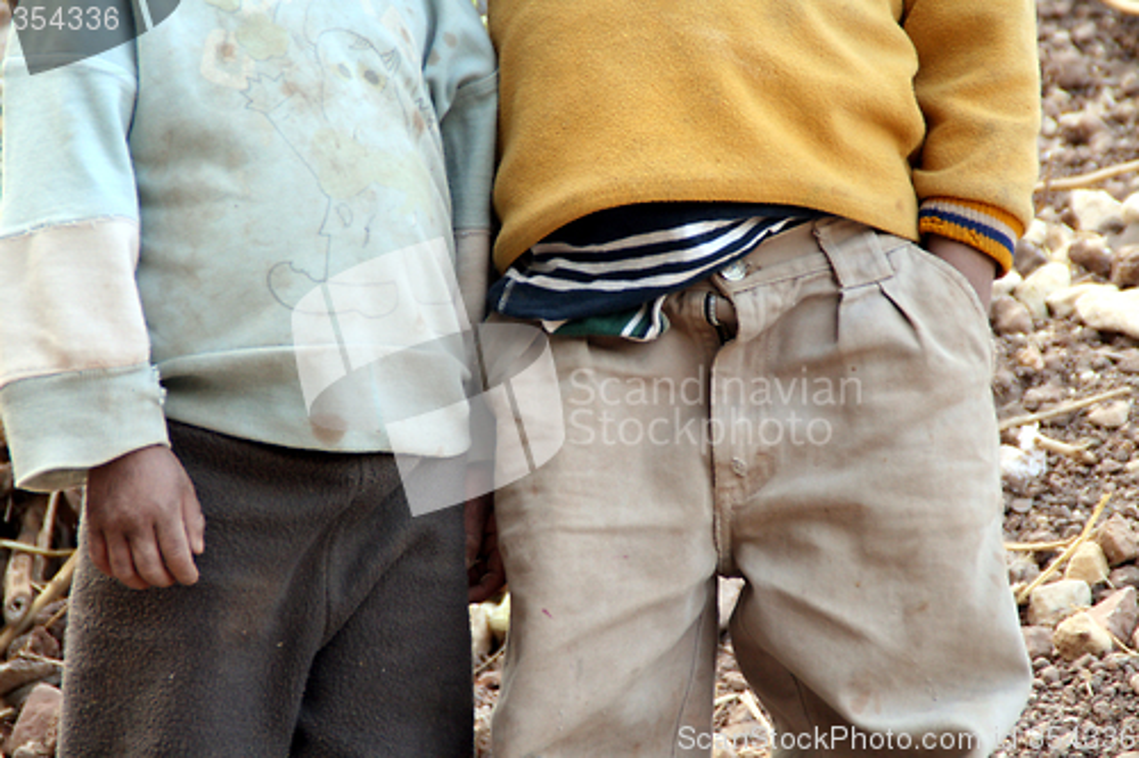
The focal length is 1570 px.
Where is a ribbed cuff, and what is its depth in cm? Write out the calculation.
Pixel: (973, 226)
Edges: (921, 208), (1014, 242)
Apparent size = √((1014 - 921)² + (242 - 208)²) = 99 px
True size ≈ 6.9 cm
Distance = focal length × true size / apparent size = 1570 × 6.9 / 99 = 109.4 cm
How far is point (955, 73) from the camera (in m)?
1.12
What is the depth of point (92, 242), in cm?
92.5
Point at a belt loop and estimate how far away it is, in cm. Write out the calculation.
Pixel: (853, 253)
Edges: (823, 221), (880, 281)
Apparent size = √((880 - 823)² + (281 - 221)²) = 83 px
True size ≈ 5.7 cm
Distance = focal length × true size / apparent size = 1570 × 5.7 / 83 = 107.8 cm
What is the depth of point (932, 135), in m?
1.12
